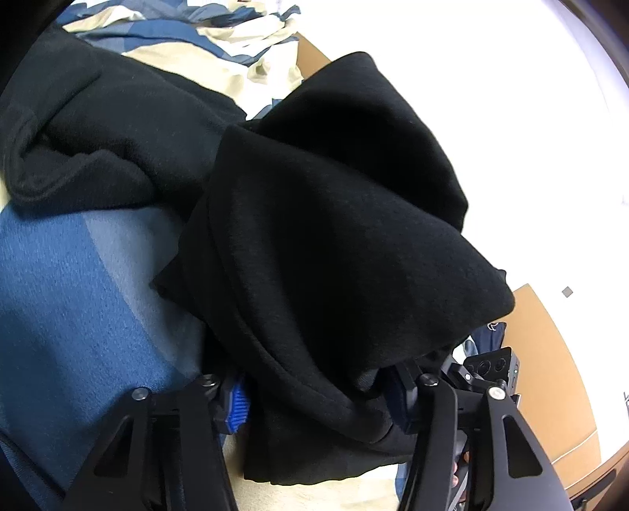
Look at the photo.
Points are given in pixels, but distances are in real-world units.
Euclidean point (171, 368)–point (167, 350):
0.008 metres
proximity winner point (167, 350) vs point (408, 229):
point (408, 229)
point (304, 439) distance to camera:
0.091 metres
